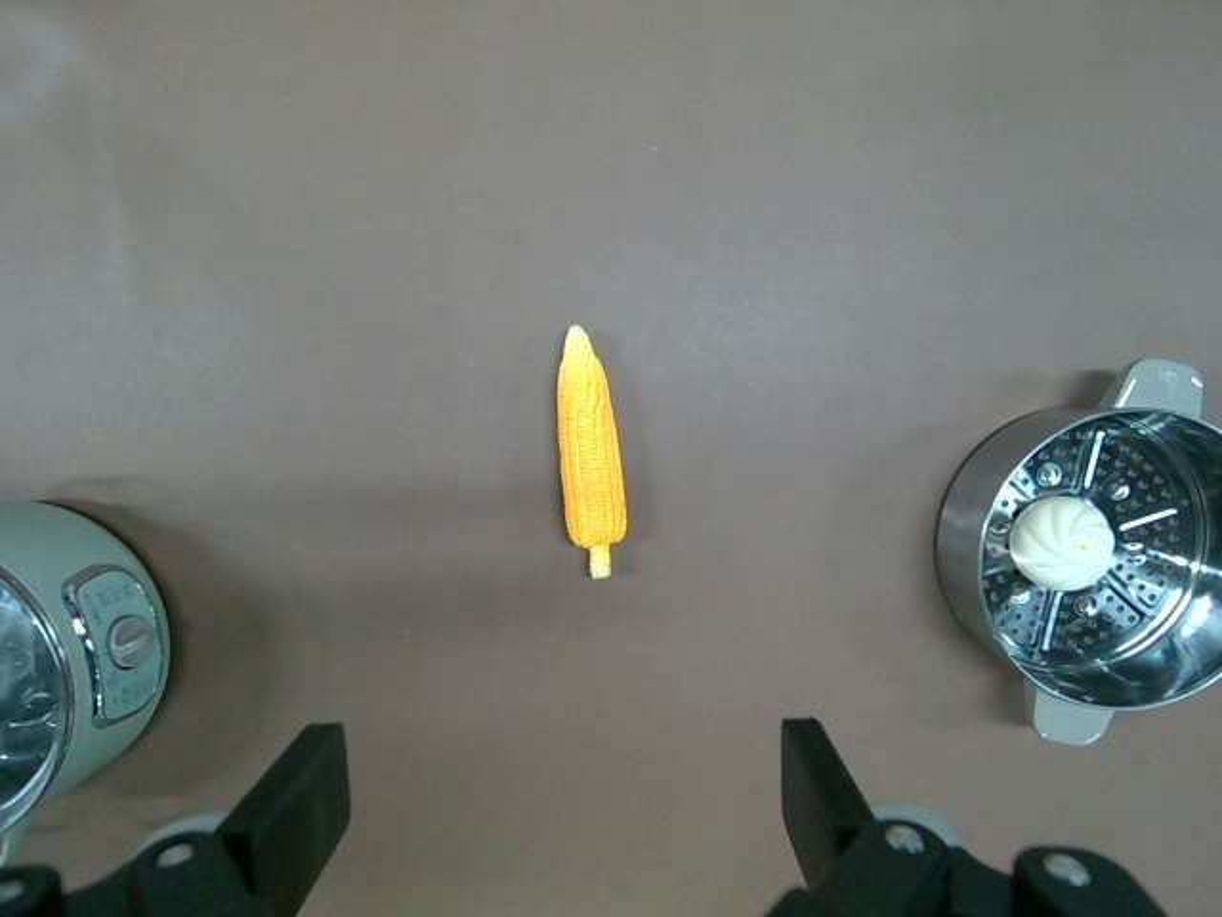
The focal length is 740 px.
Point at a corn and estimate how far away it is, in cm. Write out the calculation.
Location: (592, 472)
Edge pixels: (576, 325), (602, 578)
Apparent size = √((602 - 576)² + (578 - 325)²) = 254 px
Physical size ≈ 21.0 cm
Depth = focal length × physical size / apparent size = 740 × 21.0 / 254 = 61.2 cm
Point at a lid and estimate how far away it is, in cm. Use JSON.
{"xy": [31, 673], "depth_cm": 61.8}
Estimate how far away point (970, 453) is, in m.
0.628
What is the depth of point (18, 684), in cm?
61.8
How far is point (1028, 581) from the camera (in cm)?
63.4
